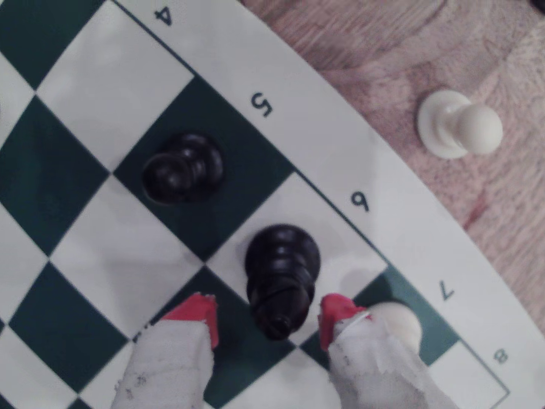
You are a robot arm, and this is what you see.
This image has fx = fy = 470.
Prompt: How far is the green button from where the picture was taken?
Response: There isn't a green button in this view.

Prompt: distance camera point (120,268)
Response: 13.3 cm.

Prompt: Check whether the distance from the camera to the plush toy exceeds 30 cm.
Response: This photo doesn't show any plush toy.

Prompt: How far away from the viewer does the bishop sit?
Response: 10.5 cm.

